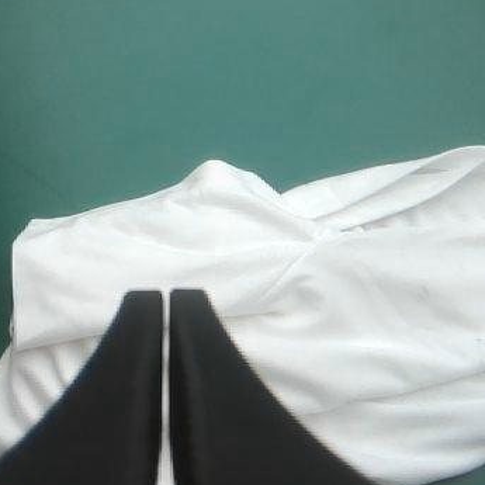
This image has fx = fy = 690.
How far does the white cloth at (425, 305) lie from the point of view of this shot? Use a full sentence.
From where the picture was taken, the white cloth at (425, 305) is about 45 centimeters away.
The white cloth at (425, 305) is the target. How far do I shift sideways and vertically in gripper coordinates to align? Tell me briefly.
Move the gripper 17 centimeters right and 18 centimeters down.
